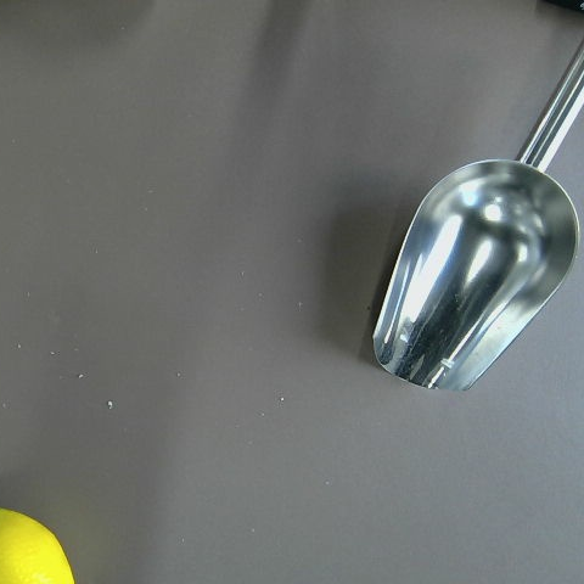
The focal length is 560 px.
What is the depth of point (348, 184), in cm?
38.2
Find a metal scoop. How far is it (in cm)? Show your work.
Location: (471, 274)
Opposite edges: (460, 168), (572, 265)
Apparent span = sqrt((572 - 460)^2 + (265 - 168)^2) = 148 px
Real span ≈ 8.9 cm
Distance = focal length * real span / apparent span = 560 * 8.9 / 148 = 33.7 cm
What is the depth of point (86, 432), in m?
0.374
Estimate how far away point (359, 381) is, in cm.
37.5
